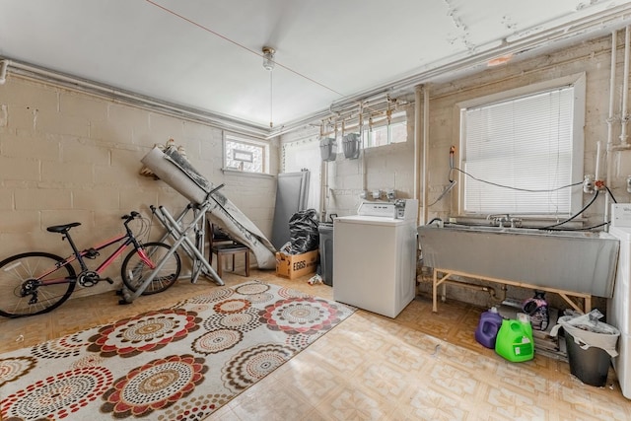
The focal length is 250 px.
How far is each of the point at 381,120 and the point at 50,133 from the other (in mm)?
4020

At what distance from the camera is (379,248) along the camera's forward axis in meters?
2.56

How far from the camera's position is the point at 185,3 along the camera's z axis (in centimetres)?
180

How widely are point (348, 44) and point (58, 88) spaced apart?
328cm

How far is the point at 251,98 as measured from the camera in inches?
136

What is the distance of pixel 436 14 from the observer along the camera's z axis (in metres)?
1.92

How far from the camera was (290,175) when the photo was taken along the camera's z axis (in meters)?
4.77

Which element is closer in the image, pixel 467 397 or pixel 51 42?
pixel 467 397

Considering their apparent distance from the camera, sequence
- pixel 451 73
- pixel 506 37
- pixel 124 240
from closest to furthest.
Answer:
pixel 506 37
pixel 451 73
pixel 124 240

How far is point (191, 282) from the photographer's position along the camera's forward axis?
360 centimetres

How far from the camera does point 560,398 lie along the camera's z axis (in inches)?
59.9

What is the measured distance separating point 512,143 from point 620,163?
790 mm

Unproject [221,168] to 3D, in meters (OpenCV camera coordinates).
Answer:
(-1.60, -0.72, 4.25)

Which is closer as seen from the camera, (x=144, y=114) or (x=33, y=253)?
(x=33, y=253)

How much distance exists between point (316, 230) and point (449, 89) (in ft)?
8.52

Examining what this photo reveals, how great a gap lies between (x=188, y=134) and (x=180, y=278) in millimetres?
2197

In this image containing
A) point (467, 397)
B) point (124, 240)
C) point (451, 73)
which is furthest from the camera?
point (124, 240)

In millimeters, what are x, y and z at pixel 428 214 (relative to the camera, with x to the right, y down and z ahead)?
(1418, 50, 3150)

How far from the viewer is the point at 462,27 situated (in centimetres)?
207

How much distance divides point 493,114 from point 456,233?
1.47 meters

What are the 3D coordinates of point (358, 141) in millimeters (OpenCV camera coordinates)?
(595, -958, 3482)

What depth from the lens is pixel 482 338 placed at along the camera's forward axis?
2070 mm
